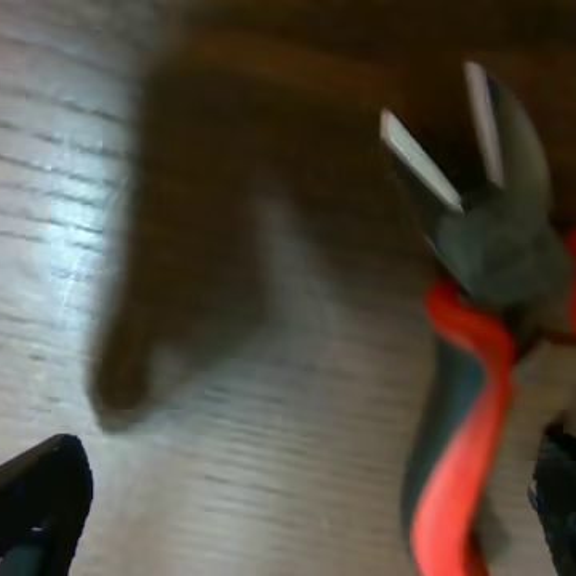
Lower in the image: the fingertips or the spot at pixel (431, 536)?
the spot at pixel (431, 536)
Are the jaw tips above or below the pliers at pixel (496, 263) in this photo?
below
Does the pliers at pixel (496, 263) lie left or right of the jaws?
right
